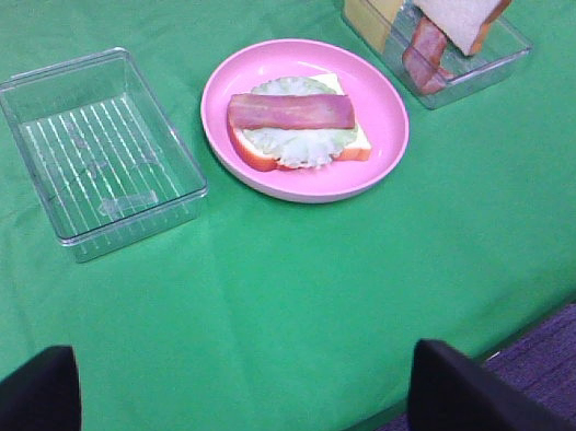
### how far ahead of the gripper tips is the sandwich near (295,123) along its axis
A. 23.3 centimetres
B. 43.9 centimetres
B.

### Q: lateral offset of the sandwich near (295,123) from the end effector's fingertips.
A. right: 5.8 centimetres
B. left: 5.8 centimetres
A.

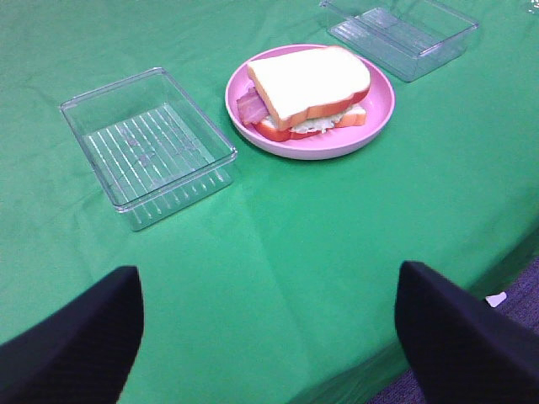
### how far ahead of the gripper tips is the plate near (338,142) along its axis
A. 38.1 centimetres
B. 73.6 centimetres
A.

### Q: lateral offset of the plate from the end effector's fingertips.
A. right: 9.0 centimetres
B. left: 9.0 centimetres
A.

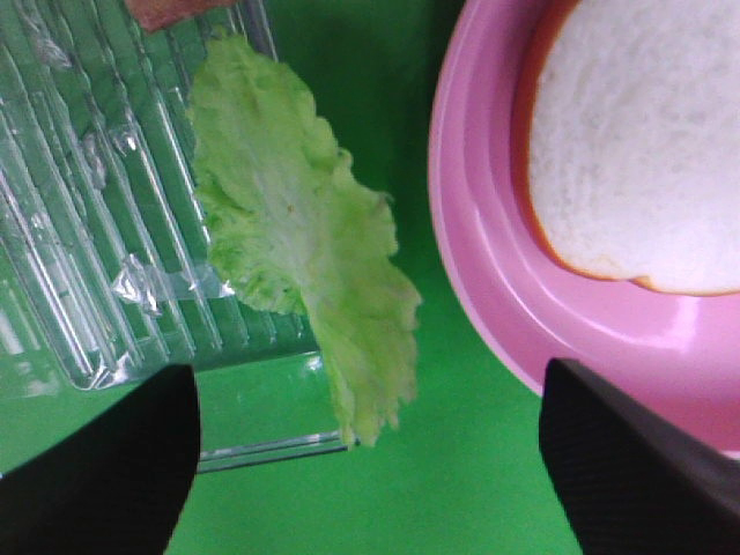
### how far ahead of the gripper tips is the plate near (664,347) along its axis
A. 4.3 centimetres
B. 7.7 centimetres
B.

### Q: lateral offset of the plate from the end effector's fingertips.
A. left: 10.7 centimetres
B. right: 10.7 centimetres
B.

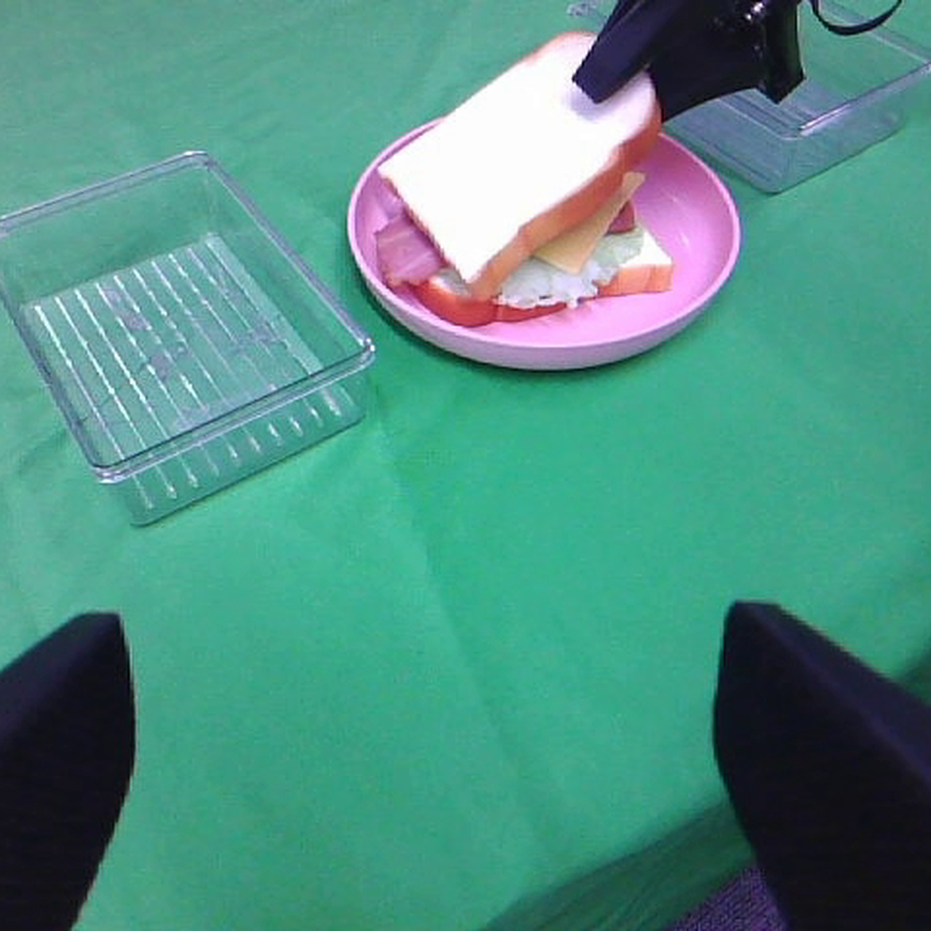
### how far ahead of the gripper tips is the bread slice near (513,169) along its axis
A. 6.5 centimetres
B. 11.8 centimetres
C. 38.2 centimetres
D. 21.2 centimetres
C.

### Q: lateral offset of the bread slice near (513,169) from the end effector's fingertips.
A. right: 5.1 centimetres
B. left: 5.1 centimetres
A.

